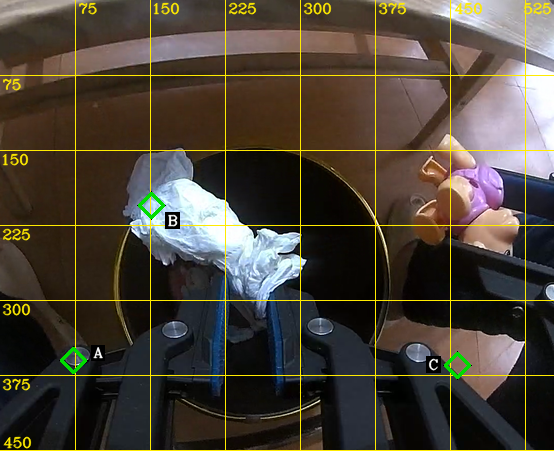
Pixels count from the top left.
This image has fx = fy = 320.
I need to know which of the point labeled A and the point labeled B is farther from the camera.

the point labeled B

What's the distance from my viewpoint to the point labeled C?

0.602 meters

